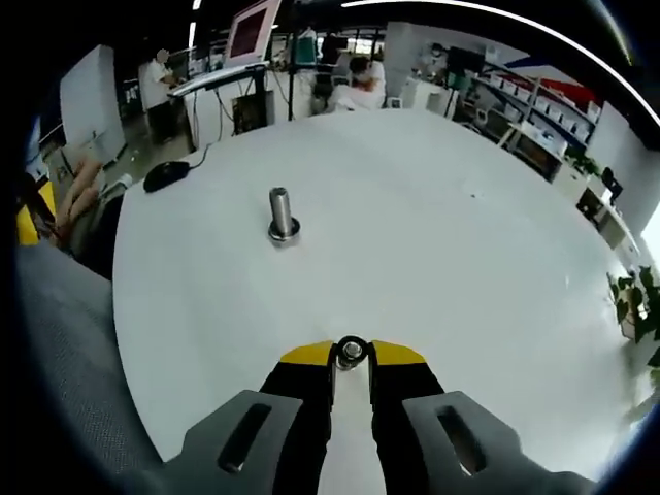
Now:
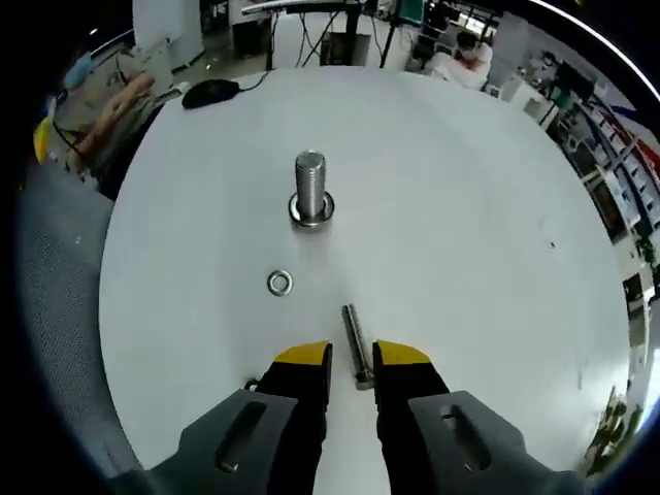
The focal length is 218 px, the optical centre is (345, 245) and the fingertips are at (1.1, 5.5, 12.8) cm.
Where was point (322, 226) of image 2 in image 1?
[294, 240]
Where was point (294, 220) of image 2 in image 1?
[273, 238]
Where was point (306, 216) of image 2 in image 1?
[282, 232]
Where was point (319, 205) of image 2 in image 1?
[290, 224]
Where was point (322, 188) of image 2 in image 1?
[289, 212]
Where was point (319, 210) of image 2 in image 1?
[290, 228]
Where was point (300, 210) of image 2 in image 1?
[277, 230]
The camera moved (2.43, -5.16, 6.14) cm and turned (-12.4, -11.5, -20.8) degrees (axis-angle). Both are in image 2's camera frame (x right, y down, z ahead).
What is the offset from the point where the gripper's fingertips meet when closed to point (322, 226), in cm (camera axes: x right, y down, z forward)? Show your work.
Same point in image 1: (294, 240)
Lens distortion: small
With the camera's turn undone = (294, 240) rotated by (12.4, 11.5, 20.8) degrees = (351, 183)
Parallax in y = 183 − 226 = -43 px
Pixels from centre = 183 − 245 = -62 px
Depth = (focal length × move down − pixels from centre × move ahead) ÷ parallax = (218 × (-5.16) − (-62) × 6.14) ÷ (-43) = (-1124.88 − (-380.68)) ÷ (-43) = -744.2 ÷ (-43) = 17.3 cm
Right of the camera = (x − centre x) × depth ÷ focal length = (322 − 345) × 17.3 ÷ 218 = -1.8 cm
Down from the camera = (y − centre y) × depth ÷ focal length = (226 − 245) × 17.3 ÷ 218 = -1.5 cm
From the fingertips = (right, down, depth) − fingertips = (-1.8, -1.5, 17.3) − (1.1, 5.5, 12.8) = (-2.9, -7.0, 4.5) cm
Would the fingertips close on that exact spot? no
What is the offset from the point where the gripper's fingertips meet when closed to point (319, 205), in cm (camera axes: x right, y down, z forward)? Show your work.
Same point in image 1: (290, 224)
Lens distortion: small
With the camera's turn undone = (290, 224) rotated by (12.4, 11.5, 20.8) degrees = (352, 166)
Parallax in y = 166 − 205 = -39 px
Pixels from centre = 166 − 245 = -79 px
Depth = (focal length × move down − pixels from centre × move ahead) ÷ parallax = (218 × (-5.16) − (-79) × 6.14) ÷ (-39) = (-1124.88 − (-485.06)) ÷ (-39) = -639.82 ÷ (-39) = 16.4 cm
Right of the camera = (x − centre x) × depth ÷ focal length = (319 − 345) × 16.4 ÷ 218 = -2.0 cm
Down from the camera = (y − centre y) × depth ÷ focal length = (205 − 245) × 16.4 ÷ 218 = -3.0 cm
From the fingertips = (right, down, depth) − fingertips = (-2.0, -3.0, 16.4) − (1.1, 5.5, 12.8) = (-3.1, -8.5, 3.6) cm
Would the fingertips close on that exact spot? no
